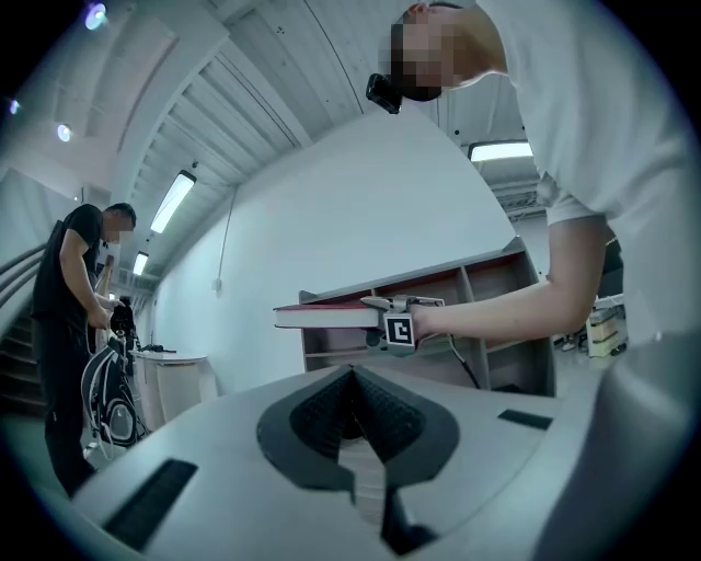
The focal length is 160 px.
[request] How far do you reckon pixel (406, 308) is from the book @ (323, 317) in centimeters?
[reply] ~18.3 cm
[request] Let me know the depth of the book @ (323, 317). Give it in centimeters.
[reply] ~36.8 cm
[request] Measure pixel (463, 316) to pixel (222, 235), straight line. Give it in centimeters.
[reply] ~201.1 cm
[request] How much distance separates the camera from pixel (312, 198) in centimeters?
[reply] ~101.1 cm
